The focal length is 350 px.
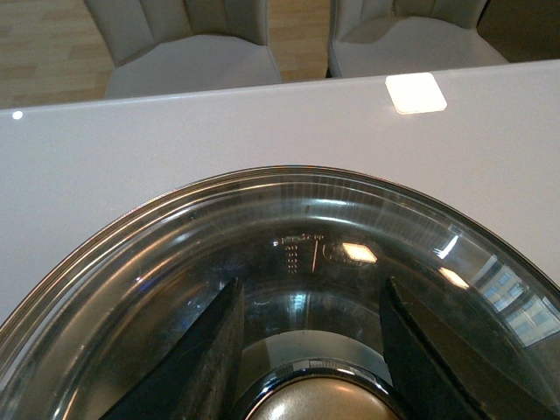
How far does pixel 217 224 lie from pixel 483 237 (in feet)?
0.43

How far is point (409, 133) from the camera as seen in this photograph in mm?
404

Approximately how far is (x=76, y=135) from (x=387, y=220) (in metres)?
0.40

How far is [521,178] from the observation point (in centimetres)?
36.8

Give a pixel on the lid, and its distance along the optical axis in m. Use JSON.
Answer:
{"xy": [289, 219], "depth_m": 0.185}

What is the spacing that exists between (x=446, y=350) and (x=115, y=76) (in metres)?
1.10

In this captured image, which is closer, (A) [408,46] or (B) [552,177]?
(B) [552,177]

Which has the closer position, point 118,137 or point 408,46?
point 118,137

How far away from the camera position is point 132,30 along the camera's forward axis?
3.206 feet

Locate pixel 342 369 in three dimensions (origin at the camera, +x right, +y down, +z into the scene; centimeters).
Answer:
(1.5, 3.6, 8.2)

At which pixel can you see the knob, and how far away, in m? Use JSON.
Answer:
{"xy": [311, 407], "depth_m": 0.077}

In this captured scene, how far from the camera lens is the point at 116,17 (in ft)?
3.05

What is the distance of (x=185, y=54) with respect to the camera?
3.290 feet

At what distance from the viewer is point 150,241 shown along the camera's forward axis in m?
0.17

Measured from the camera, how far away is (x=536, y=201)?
13.88 inches

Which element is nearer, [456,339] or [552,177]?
[456,339]

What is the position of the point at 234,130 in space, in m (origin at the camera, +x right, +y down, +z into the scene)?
(-0.053, -0.100, 0.411)

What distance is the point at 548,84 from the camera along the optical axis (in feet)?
1.46

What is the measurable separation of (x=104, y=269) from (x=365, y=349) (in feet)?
0.40
